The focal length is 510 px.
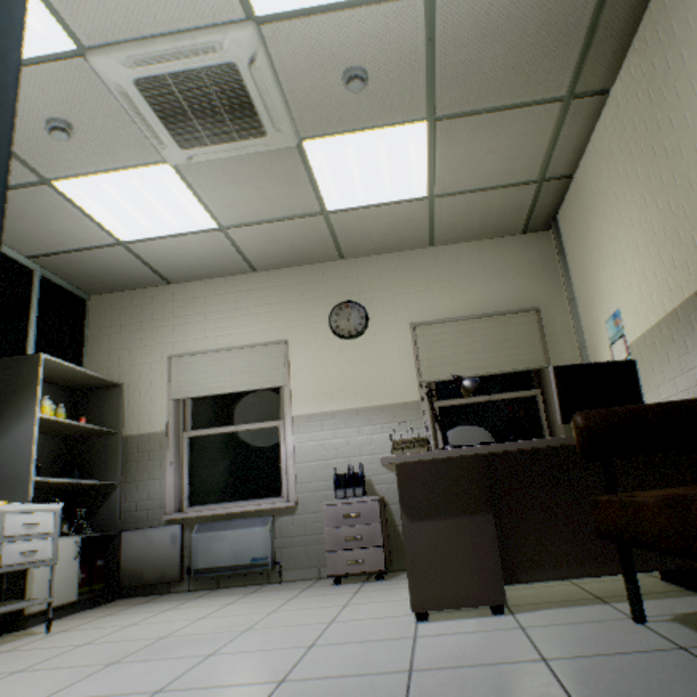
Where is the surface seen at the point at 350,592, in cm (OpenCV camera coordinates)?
(2, 187, 386)

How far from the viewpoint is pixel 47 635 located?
354cm

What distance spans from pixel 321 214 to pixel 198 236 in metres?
1.23

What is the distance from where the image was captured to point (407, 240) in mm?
5441

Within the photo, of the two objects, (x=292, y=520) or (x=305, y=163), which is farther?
(x=292, y=520)

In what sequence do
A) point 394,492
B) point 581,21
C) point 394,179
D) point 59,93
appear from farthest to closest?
point 394,492 → point 394,179 → point 59,93 → point 581,21

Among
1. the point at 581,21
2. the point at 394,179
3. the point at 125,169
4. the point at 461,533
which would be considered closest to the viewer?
the point at 461,533

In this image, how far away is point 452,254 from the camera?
560 centimetres

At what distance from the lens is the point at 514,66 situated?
3.34 meters

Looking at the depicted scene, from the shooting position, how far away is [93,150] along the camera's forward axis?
12.7 ft

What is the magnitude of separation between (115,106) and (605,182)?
3.56 metres

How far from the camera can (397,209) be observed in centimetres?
488

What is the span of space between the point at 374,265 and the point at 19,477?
3.80 m

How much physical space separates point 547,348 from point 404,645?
365cm

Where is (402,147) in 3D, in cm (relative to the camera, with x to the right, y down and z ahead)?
(44, -158, 404)

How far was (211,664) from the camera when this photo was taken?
2.33 metres

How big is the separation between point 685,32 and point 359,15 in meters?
1.76

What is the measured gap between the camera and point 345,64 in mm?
3262

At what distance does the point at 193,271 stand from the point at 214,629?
12.5 ft

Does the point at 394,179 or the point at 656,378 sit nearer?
the point at 656,378

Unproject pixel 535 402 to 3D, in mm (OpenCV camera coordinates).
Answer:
(1928, 559, 5120)

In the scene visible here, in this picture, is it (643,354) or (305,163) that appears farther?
(305,163)

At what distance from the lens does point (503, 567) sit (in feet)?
8.77
